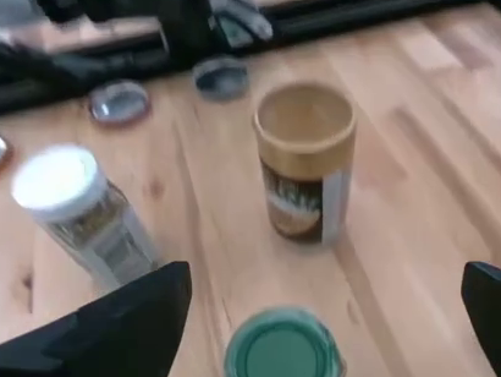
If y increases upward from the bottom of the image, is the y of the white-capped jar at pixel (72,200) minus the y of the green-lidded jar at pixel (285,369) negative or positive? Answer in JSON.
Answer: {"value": "positive"}
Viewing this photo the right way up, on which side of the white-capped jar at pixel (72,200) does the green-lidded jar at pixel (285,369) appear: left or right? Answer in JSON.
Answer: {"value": "right"}
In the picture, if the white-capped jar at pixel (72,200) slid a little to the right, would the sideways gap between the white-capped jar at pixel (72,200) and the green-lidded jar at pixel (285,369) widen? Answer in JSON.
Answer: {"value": "no"}
